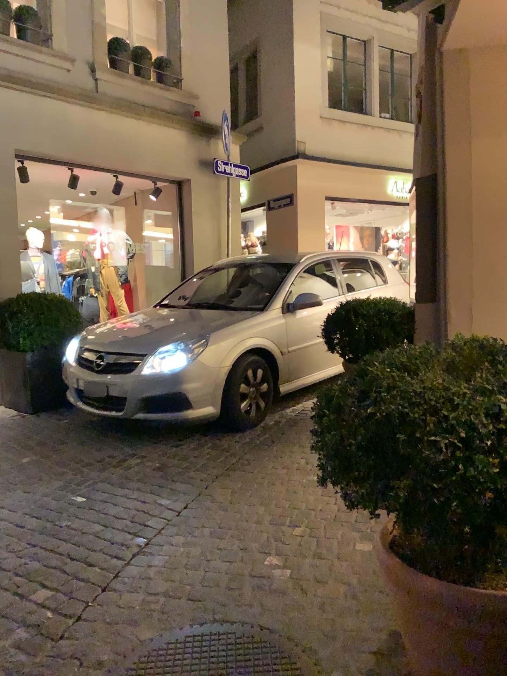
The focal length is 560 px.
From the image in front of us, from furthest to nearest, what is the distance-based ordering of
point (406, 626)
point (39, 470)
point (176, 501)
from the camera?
point (39, 470) → point (176, 501) → point (406, 626)

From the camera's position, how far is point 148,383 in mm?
4180

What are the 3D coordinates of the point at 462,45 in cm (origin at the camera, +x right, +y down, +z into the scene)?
(154, -210, 412)

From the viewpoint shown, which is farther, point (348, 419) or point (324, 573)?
point (324, 573)

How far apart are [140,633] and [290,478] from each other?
5.18 feet

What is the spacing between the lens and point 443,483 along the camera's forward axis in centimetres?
131

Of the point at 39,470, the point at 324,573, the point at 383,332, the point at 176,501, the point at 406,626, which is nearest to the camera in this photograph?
the point at 406,626

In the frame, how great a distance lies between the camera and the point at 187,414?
13.8ft

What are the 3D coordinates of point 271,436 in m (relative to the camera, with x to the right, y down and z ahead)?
(0.15, 0.81, 4.32)

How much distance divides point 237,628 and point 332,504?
112cm

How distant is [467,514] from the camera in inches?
50.9

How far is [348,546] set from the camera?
257 cm

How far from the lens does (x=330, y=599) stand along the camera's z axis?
217 centimetres

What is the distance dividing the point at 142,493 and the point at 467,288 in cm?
276

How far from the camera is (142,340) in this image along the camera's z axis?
174 inches

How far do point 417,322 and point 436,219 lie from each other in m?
0.82

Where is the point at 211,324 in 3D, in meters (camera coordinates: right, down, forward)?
(-0.34, -0.05, 4.56)

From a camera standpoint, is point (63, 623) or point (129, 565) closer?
point (63, 623)

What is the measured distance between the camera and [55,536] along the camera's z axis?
277 centimetres

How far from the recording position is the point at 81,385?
457 centimetres

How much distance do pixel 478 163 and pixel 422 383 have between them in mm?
3248

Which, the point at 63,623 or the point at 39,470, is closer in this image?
the point at 63,623

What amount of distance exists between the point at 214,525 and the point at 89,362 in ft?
7.11
